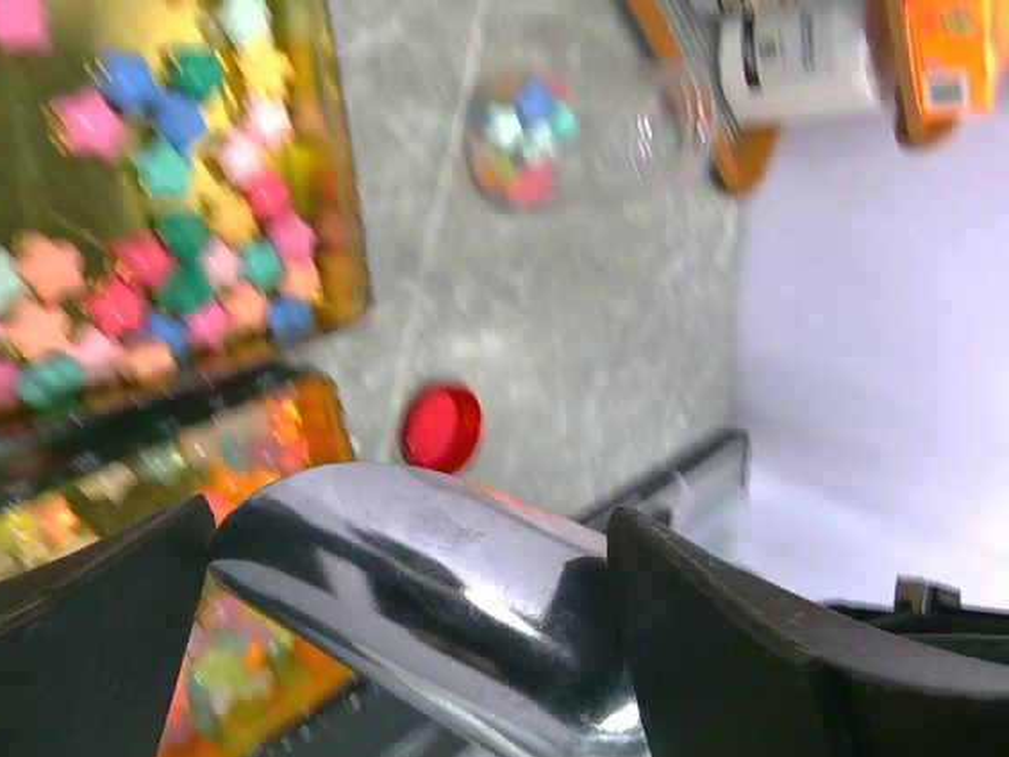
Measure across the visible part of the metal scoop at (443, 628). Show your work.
Physical span ≈ 4.6 cm
Edge pixels: (404, 699), (512, 505)
Span in the image = √((512 − 404)² + (699 − 505)²) = 222 px
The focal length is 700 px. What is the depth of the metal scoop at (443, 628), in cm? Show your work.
Depth = focal length × physical span / span in the image = 700 × 4.6 / 222 = 14.5 cm
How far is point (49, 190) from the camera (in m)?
0.271
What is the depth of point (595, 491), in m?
0.616
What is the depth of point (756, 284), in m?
0.770
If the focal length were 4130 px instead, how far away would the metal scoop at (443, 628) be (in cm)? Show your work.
Depth = focal length × physical span / span in the image = 4130 × 4.6 / 222 = 85.6 cm
